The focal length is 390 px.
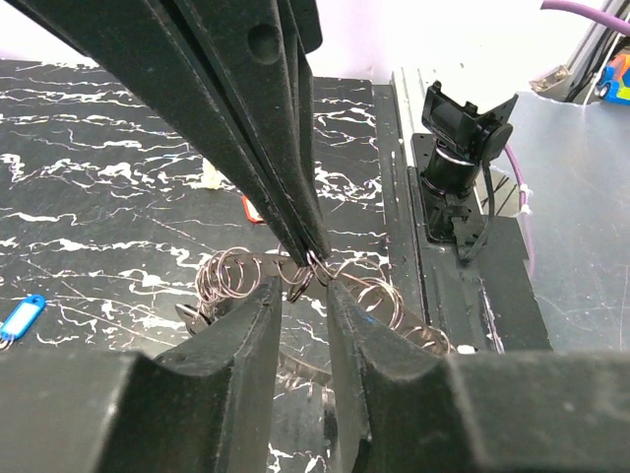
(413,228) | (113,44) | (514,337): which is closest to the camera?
(113,44)

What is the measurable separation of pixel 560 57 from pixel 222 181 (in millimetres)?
608

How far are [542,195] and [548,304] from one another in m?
0.174

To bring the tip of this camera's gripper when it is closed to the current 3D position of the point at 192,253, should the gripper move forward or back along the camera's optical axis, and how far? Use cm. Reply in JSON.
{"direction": "forward", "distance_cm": 27.9}

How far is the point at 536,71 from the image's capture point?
669 mm

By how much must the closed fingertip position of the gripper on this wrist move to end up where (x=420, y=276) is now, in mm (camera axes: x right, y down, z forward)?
(128, 23, 281)

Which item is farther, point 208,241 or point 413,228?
point 413,228

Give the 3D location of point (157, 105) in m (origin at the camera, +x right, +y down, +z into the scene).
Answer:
(-0.039, -0.035, 0.099)

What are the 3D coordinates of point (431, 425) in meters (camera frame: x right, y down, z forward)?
(0.012, 0.018, 0.037)

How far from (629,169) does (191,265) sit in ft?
2.020

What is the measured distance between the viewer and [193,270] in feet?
1.361

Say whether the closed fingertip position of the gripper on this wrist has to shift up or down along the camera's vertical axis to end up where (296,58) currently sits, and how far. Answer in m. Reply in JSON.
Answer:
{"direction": "up", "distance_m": 0.080}

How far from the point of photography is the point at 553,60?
0.654 m

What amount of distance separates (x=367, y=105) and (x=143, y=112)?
1.145ft

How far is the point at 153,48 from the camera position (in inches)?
3.46

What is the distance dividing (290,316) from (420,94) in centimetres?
46.0

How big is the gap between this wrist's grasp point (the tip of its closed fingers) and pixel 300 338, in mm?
237

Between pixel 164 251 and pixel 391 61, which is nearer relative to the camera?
pixel 164 251

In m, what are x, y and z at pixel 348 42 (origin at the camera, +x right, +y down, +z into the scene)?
(0.070, -0.332, 0.647)

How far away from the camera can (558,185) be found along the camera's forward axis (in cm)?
52.1

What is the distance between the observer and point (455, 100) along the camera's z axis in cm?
38.4

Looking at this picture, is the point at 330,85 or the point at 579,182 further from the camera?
the point at 330,85

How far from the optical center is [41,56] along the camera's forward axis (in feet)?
2.240

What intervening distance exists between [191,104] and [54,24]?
32 mm

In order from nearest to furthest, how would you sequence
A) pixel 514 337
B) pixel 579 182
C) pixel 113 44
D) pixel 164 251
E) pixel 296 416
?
pixel 113 44 → pixel 296 416 → pixel 514 337 → pixel 164 251 → pixel 579 182

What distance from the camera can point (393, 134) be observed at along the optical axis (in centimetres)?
59.3

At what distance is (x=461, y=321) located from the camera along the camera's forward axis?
39.4 centimetres
